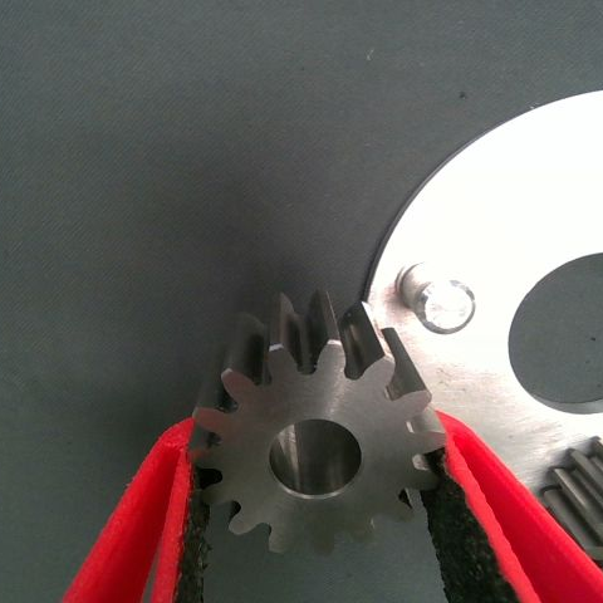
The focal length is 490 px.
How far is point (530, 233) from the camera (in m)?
0.14
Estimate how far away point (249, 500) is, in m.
0.08
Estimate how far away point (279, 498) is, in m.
0.08
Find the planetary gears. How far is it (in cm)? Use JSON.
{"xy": [317, 437], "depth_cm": 8.9}
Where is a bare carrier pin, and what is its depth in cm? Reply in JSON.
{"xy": [436, 303], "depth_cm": 13.0}
